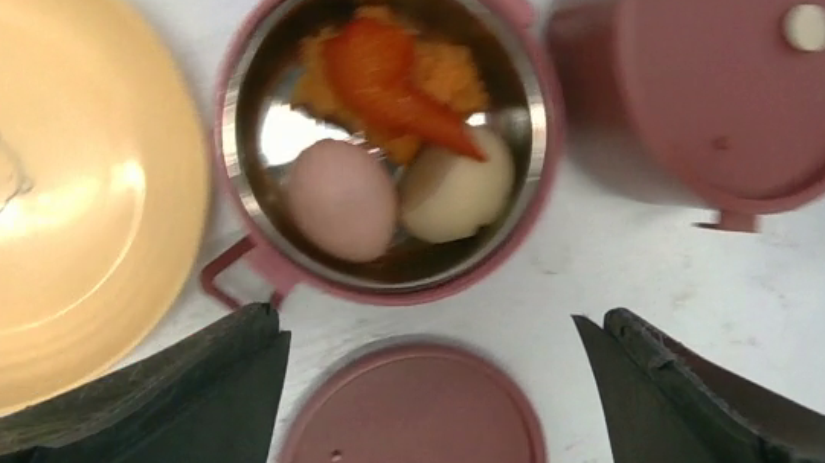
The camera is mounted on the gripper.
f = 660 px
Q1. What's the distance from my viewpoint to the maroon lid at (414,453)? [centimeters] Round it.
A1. 35 cm.

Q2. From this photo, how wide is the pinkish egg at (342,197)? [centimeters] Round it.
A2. 5 cm.

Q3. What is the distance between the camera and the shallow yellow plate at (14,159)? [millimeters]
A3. 284 mm.

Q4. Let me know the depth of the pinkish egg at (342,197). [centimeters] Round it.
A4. 29 cm.

